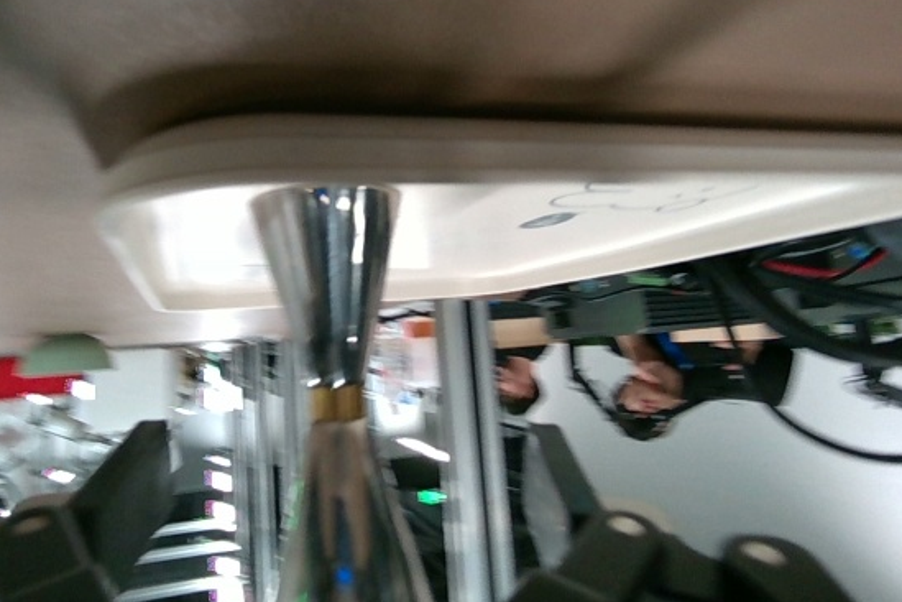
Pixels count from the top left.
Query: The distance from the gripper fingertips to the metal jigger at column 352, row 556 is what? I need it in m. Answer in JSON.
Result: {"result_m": 0.040}
